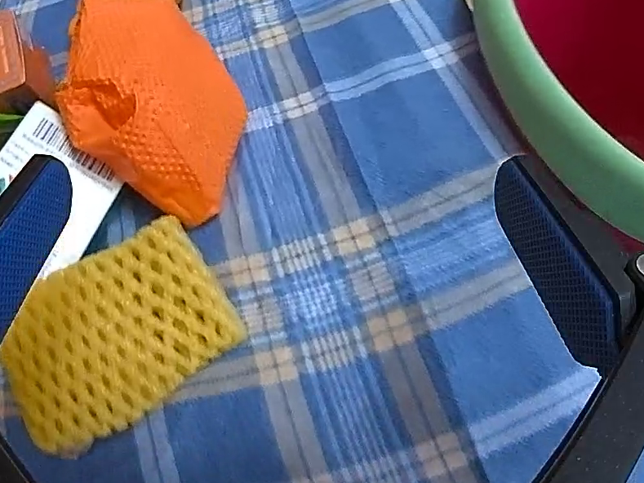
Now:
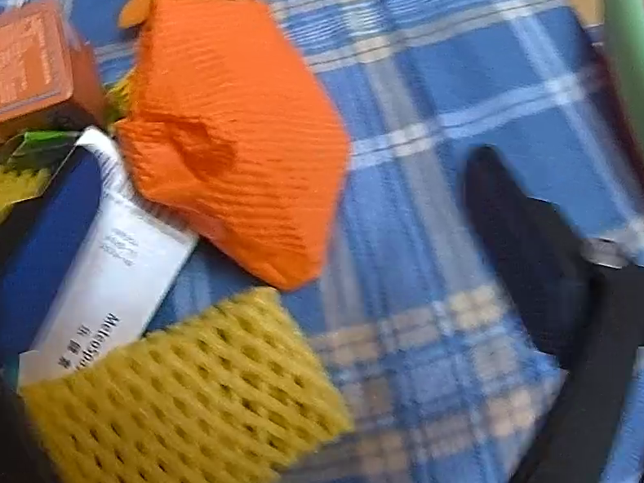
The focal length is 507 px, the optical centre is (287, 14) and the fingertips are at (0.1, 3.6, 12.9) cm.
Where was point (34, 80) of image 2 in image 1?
out of view
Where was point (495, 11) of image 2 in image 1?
out of view
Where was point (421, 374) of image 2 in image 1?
[307, 294]
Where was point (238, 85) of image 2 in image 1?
[150, 59]
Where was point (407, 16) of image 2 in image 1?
[304, 8]
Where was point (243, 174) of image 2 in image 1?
[149, 127]
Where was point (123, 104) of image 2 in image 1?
[63, 84]
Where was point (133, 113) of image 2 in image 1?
[66, 84]
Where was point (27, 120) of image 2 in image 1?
out of view
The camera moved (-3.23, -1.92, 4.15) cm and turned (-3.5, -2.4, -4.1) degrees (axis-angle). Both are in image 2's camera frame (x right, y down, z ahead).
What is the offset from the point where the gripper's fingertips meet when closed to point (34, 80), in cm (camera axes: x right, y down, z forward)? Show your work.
Same point in image 1: out of view, so can't triangulate
Depth ≈ 16.3 cm
Right of the camera ≈ -9.0 cm
Down from the camera ≈ 2.4 cm
From the fingertips = (right, down, depth) - fingertips = (-9.0, 2.4, 16.3) - (0.1, 3.6, 12.9) = (-9.1, -1.2, 3.4) cm
Between the fingers? no
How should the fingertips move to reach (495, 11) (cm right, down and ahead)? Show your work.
Same point in image 1: out of view, so can't triangulate
Depth ≈ 21.1 cm
Right of the camera ≈ 9.2 cm
Down from the camera ≈ -0.1 cm
From the fingertips = (right, down, depth) - fingertips = (9.2, -0.1, 21.1) - (0.1, 3.6, 12.9) = (9.1, -3.7, 8.2) cm
Between the fingers? no
